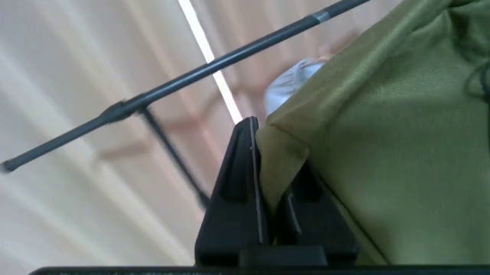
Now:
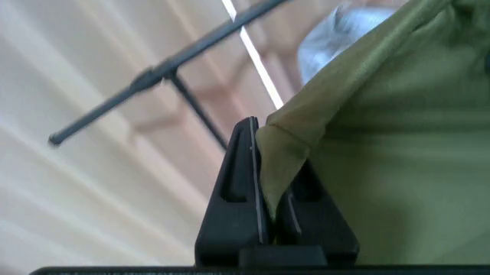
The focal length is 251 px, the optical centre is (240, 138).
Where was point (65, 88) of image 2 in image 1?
[27, 111]
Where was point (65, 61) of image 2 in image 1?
[32, 84]
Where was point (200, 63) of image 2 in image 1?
[172, 97]
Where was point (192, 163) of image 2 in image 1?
[157, 193]
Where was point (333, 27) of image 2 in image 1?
[298, 75]
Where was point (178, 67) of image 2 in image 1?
[152, 102]
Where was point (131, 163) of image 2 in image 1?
[91, 190]
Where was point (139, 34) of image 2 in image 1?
[115, 65]
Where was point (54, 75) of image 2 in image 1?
[17, 96]
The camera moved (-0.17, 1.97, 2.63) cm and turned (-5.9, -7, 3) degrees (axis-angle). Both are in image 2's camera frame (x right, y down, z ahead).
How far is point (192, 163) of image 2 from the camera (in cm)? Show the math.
Same point in image 1: (157, 193)
Lens distortion: small
With the camera's turn undone = (157, 193) rotated by (5.9, 7, -3) degrees = (193, 168)
Disparity in y = 168 − 163 = 5 px, too small to triangulate
Estimated depth ≈ 85.1 cm
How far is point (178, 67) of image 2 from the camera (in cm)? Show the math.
Same point in image 1: (152, 102)
Lens distortion: small
With the camera's turn undone = (152, 102) rotated by (5.9, 7, -3) degrees = (181, 81)
Disparity in y = 81 − 67 = 14 px
Pixels from centre = 81 − 138 = -57 px
Depth = (focal length × move down − pixels from centre × move ahead) ÷ disparity = (251 × 1.97 − (-57) × 2.63) ÷ 14 = (494.47 − (-149.91)) ÷ 14 = 644.38 ÷ 14 = 46.0 cm
